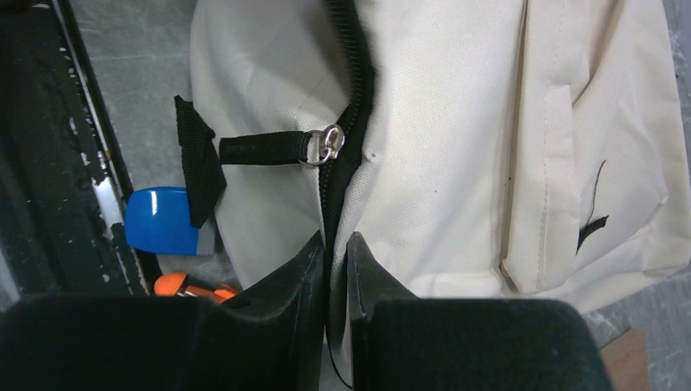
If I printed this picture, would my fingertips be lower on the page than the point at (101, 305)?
no
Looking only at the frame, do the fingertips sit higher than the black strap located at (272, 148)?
no
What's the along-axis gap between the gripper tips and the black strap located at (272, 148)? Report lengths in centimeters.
~1.7 centimeters
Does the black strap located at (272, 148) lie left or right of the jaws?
left
